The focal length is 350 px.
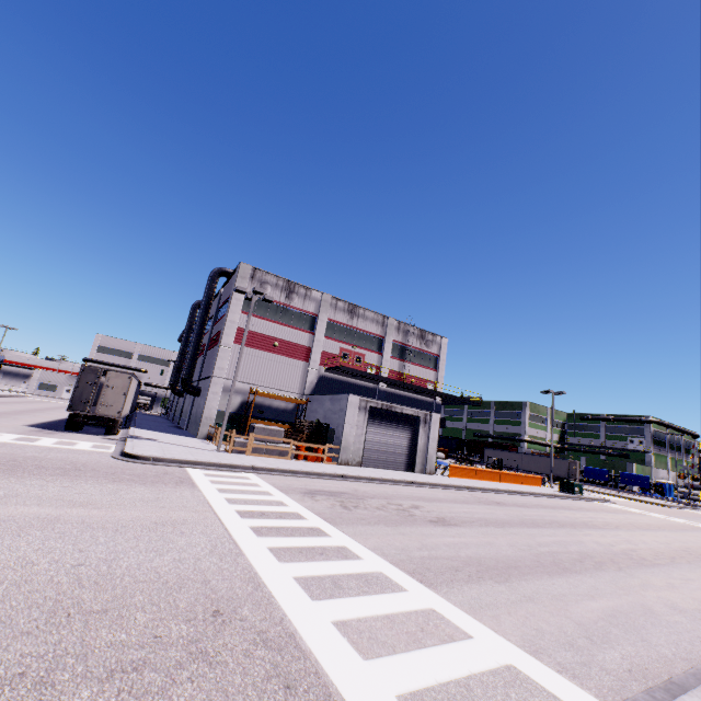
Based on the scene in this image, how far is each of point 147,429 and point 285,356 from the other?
1225 cm

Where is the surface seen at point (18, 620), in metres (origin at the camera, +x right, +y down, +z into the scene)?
(-3.57, 2.90, 3.77)

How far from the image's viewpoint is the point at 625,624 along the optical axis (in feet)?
20.2

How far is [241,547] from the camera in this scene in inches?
271

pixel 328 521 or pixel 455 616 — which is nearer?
pixel 455 616

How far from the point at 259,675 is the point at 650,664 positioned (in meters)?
5.48

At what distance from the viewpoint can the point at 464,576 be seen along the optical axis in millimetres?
7246

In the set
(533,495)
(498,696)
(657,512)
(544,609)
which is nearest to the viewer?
(498,696)

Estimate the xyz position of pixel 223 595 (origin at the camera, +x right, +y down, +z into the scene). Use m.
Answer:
(-1.79, 3.47, 4.97)

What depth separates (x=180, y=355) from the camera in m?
44.0

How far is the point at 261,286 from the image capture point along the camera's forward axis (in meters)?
31.0

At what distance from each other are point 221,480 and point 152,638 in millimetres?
10088

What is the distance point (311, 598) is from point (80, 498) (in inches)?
258

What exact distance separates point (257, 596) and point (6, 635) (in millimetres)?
2727

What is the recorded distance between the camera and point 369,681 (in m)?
3.69

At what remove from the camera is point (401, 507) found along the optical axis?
44.9 ft

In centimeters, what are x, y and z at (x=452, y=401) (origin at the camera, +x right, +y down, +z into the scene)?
(1189, 591, 4069)

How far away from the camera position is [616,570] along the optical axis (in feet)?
31.6

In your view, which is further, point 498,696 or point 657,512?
point 657,512

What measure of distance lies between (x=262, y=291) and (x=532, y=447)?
74765mm

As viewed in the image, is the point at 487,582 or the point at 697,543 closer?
the point at 487,582

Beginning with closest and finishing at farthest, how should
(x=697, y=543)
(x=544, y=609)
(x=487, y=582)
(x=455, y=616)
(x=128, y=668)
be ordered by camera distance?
(x=128, y=668) < (x=455, y=616) < (x=544, y=609) < (x=487, y=582) < (x=697, y=543)

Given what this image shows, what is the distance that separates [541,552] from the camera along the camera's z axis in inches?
403
